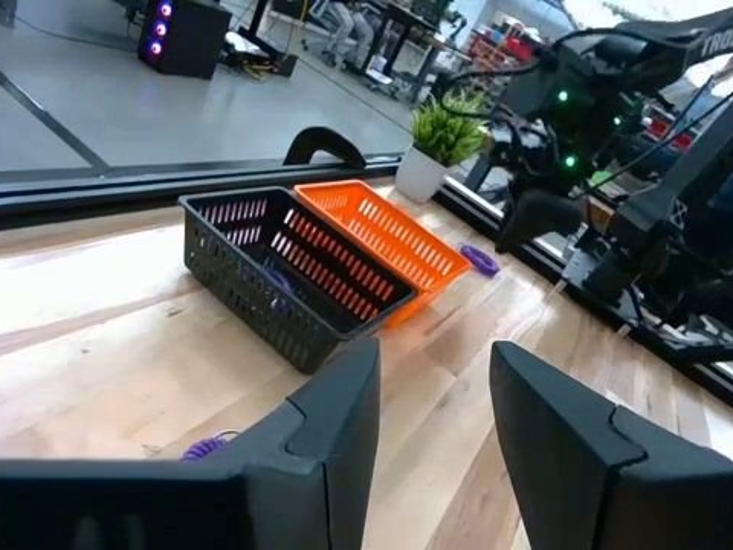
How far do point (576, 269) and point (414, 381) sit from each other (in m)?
0.459

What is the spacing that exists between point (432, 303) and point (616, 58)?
305 millimetres

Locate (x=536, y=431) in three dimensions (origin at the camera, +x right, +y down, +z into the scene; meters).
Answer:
(0.028, 0.026, 0.079)

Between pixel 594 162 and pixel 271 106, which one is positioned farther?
pixel 271 106

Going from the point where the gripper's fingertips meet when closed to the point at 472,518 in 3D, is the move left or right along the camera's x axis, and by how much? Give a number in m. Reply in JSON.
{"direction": "right", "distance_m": 0.047}

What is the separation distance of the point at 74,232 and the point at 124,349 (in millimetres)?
113

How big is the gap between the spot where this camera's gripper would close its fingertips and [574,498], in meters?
0.044

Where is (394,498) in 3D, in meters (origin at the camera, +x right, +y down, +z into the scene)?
(0.017, 0.130, 0.285)

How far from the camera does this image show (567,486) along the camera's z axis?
69mm

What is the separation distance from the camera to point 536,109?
0.476 metres

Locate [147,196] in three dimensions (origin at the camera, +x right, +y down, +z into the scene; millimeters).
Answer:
(-178, -64, 417)

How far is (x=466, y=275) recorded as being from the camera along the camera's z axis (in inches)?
23.73

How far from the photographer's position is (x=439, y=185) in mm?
746

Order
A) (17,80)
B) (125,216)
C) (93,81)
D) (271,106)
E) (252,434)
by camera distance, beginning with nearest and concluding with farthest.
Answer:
(252,434) < (125,216) < (17,80) < (93,81) < (271,106)

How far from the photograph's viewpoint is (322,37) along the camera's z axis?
4237 mm

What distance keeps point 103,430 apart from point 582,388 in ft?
0.788

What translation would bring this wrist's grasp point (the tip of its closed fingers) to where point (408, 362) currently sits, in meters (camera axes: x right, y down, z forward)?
(0.017, 0.051, 0.294)

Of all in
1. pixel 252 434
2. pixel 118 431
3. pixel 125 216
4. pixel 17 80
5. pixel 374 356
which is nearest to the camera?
pixel 252 434

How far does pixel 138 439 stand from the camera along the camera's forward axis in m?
0.250

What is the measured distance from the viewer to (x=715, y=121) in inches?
23.47

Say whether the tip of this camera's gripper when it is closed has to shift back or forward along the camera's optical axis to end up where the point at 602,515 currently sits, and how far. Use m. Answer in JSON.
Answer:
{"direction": "back", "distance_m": 0.048}

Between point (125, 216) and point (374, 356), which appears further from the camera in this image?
point (125, 216)

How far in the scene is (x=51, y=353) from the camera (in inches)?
10.61

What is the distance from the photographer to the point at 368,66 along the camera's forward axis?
13.575 feet

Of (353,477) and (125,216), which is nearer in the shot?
(353,477)

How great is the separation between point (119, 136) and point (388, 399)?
228.3cm

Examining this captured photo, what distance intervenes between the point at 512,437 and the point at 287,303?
0.237 m
